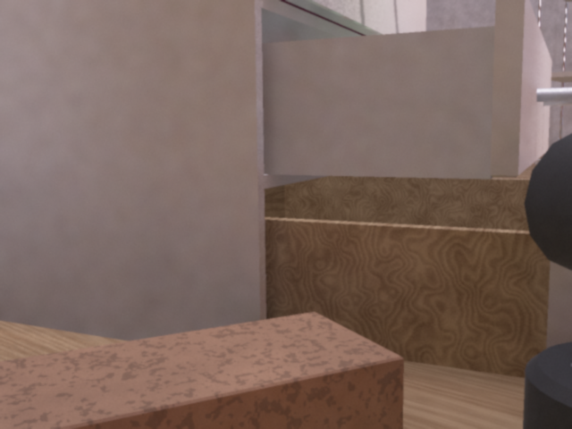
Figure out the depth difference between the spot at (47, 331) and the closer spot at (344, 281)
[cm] about 6.8 centimeters
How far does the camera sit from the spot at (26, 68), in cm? about 37.7 centimeters
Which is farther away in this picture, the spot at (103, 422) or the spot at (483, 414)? the spot at (483, 414)
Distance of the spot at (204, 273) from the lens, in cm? about 34.2 centimeters
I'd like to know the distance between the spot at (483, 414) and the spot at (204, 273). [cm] about 15.8 centimeters
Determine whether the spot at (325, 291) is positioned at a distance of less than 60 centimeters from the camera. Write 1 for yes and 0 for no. 1
